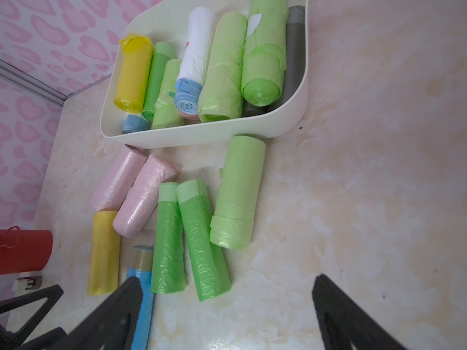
If the gripper moves left in the camera's view, relative to the yellow roll at [137, 45] is it heading away from it or toward it?
toward it
Is the left half of the image free of the pink roll at [110, 194]?
no
Turned upside down, would this picture show the yellow roll at [137, 45] on the gripper's right?
yes
